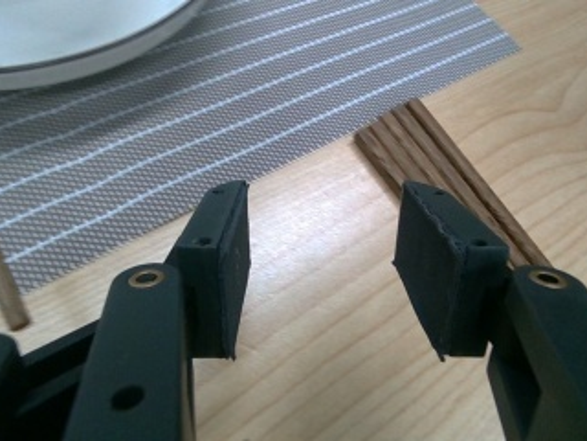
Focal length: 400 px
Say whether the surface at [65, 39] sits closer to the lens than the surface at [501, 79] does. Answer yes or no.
Yes.

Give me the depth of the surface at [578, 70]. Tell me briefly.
Close to 21.9 cm.

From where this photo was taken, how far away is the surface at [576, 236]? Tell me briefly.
17.1 cm from the camera.

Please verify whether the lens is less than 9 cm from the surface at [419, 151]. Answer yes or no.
No.

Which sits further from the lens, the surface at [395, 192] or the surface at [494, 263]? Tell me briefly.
the surface at [395, 192]

